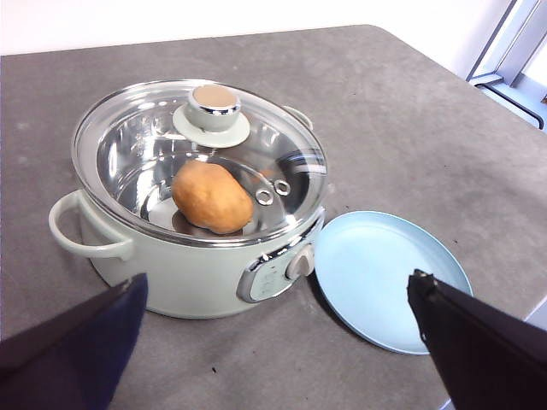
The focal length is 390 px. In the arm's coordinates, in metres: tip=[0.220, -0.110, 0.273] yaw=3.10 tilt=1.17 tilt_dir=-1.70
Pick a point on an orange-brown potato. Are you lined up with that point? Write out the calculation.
Orange-brown potato: at (212, 196)
Where the gripper would land, going straight down: below the image
Offset right in the image ≈ -0.037 m
Offset up in the image ≈ 0.202 m
Image right, in the arm's axes = (cos(yaw), sin(yaw)) = (cos(3.10), sin(3.10)) = (-0.999, 0.042)
Image up, in the arm's axes = (-sin(yaw), cos(yaw)) = (-0.042, -0.999)
Move = offset right × image right + offset up × image up = -0.037 × (-0.999, 0.042) + 0.202 × (-0.042, -0.999) = (0.028, -0.203) m
New position = tip + move = (0.220, -0.110) + (0.028, -0.203) = (0.248, -0.313) m
Distance to move = √(0.028² + (-0.203)²) = 0.205 m
Lined up (within 0.02 m)? 0.205 ≥ 0.02, so no
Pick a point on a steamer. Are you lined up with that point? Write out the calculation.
Steamer: at (188, 247)
Where the gripper would land, going straight down: below the image
Offset right in the image ≈ -0.047 m
Offset up in the image ≈ 0.118 m
Image right, in the arm's axes = (cos(yaw), sin(yaw)) = (cos(3.10), sin(3.10)) = (-0.999, 0.042)
Image up, in the arm's axes = (-sin(yaw), cos(yaw)) = (-0.042, -0.999)
Move = offset right × image right + offset up × image up = -0.047 × (-0.999, 0.042) + 0.118 × (-0.042, -0.999) = (0.042, -0.120) m
New position = tip + move = (0.220, -0.110) + (0.042, -0.120) = (0.262, -0.230) m
Distance to move = √(0.042² + (-0.120)²) = 0.127 m
Lined up (within 0.02 m)? 0.127 ≥ 0.02, so no
